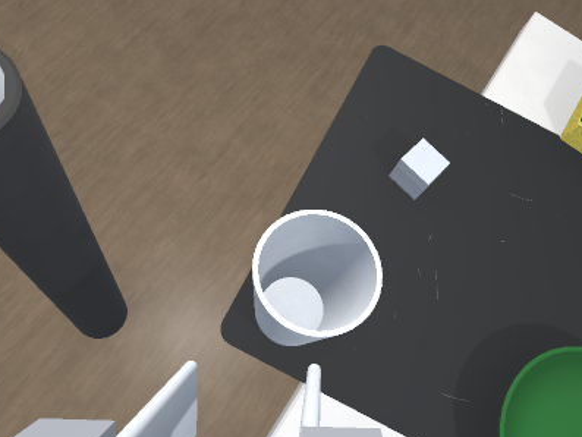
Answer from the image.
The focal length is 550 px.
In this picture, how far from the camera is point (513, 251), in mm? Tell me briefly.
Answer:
Estimated at 425 mm.
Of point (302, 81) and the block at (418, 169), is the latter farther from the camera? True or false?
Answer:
False
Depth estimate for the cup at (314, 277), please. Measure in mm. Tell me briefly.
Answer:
Depth: 374 mm.
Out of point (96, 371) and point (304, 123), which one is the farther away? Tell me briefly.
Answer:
point (304, 123)
